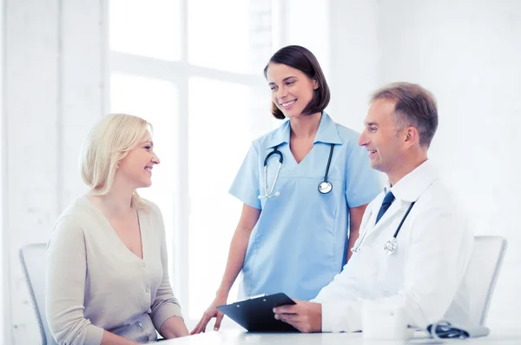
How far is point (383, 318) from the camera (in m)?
2.376
